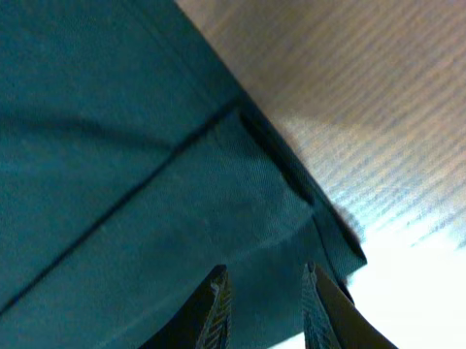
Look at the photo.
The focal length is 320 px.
Depth estimate for the black fabric at pixel x=134, y=182, please. (Unit: metres)
0.178 m
Looking at the gripper, is the black fabric at pixel x=134, y=182 off to its left or its right?
Left
